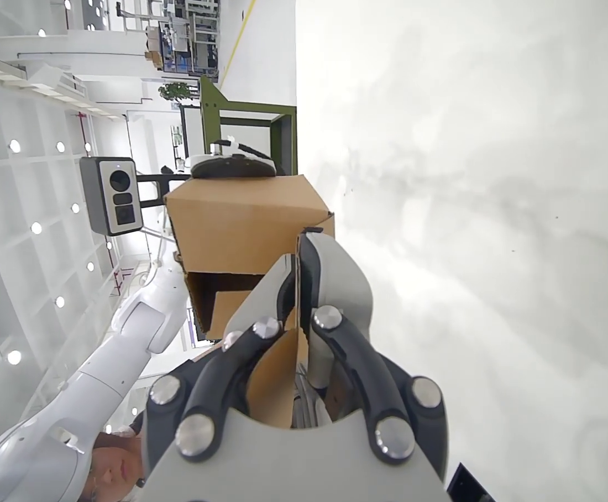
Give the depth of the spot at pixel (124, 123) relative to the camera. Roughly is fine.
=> About 5.8 m
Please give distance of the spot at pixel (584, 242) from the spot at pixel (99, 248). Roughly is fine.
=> About 7.7 m
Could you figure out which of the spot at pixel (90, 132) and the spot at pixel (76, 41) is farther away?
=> The spot at pixel (90, 132)
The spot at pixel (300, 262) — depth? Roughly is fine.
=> About 0.1 m
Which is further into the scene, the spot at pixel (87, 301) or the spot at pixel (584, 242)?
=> The spot at pixel (87, 301)
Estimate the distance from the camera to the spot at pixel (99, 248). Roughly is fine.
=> About 6.0 m
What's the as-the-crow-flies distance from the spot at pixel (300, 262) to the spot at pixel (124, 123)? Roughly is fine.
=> About 7.6 m
